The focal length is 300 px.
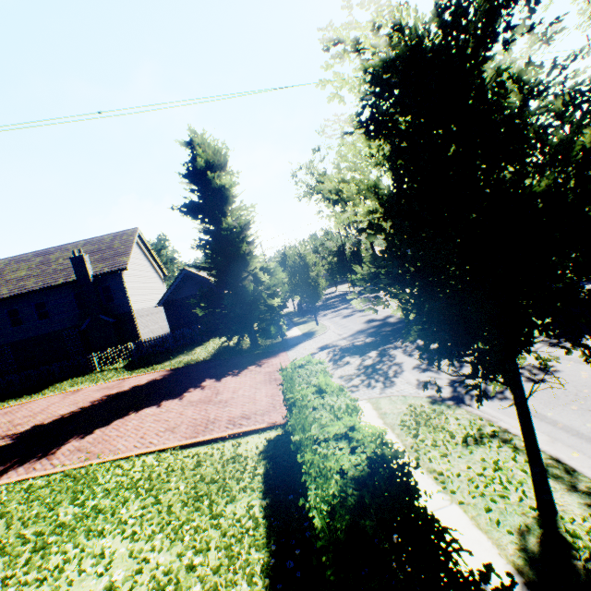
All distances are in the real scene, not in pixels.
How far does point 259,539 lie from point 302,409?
2062 mm

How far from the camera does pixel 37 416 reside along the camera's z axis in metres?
13.1

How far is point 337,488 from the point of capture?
11.0 feet

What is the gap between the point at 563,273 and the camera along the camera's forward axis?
3.32 metres

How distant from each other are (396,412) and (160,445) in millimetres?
6633

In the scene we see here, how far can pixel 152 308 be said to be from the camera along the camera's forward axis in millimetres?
28328

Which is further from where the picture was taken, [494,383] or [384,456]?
[494,383]

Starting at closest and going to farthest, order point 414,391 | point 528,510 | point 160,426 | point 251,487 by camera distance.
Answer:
point 528,510, point 251,487, point 414,391, point 160,426

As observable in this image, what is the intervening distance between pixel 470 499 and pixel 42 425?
14.6 m

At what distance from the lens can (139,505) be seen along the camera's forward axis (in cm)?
590

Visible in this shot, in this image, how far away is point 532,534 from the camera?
3838 mm

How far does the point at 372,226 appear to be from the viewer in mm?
3062

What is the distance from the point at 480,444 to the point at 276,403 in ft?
20.7

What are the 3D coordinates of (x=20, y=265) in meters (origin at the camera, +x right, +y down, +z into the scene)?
(-24.30, -2.65, 26.14)

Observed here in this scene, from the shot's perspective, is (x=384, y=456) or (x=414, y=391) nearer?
(x=384, y=456)

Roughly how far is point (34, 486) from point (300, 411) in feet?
23.3

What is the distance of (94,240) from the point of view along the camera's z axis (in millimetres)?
27891

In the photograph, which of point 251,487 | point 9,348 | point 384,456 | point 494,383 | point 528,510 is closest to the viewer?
point 384,456

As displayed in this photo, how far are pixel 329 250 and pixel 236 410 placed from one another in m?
64.9

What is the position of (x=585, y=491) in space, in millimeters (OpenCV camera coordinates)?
(4135, 2794, 4207)

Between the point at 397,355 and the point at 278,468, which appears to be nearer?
the point at 278,468

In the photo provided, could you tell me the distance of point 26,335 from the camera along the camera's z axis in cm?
2323

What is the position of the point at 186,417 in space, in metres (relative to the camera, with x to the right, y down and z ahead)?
(-3.75, 4.19, 10.12)
